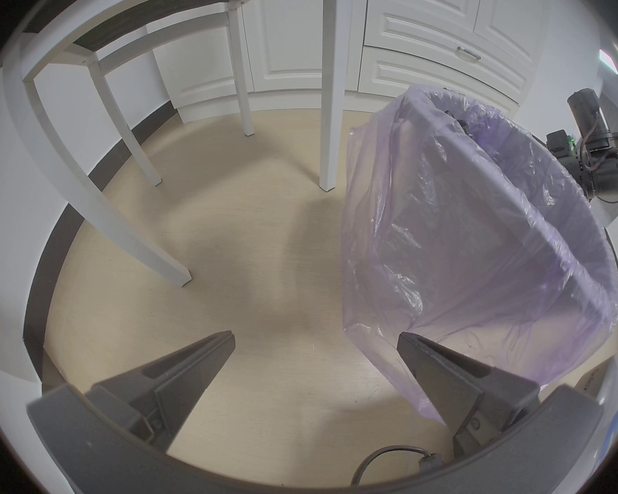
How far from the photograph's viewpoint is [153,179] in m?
0.41

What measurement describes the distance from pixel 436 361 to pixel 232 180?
47.1cm

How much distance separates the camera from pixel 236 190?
386 millimetres

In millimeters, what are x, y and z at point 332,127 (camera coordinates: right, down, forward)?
(37, -190, 253)

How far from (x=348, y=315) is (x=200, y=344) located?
216 millimetres

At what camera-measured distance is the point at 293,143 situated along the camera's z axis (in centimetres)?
48.3

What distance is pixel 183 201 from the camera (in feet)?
1.25

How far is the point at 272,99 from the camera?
1.980 feet

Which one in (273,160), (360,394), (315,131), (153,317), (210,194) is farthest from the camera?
(315,131)

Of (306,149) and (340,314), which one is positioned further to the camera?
(306,149)

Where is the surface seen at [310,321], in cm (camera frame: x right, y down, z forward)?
(0.2, 10.6, 24.7)

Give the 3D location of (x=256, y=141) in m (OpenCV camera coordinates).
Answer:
(-0.164, -0.326, 0.501)

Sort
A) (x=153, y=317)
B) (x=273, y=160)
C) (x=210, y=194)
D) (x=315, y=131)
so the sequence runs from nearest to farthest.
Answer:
1. (x=153, y=317)
2. (x=210, y=194)
3. (x=273, y=160)
4. (x=315, y=131)

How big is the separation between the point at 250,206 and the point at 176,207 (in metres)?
0.20

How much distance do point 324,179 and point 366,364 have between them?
33.2 centimetres

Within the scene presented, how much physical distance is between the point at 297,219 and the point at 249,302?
16.9 cm

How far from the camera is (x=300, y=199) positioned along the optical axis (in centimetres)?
36.4

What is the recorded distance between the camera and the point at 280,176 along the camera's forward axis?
15.90 inches

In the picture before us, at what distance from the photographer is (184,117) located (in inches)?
24.77

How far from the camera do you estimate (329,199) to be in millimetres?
362

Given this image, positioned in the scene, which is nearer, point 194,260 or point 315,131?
point 194,260

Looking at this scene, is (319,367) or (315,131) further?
(315,131)

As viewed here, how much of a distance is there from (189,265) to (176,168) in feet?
1.22
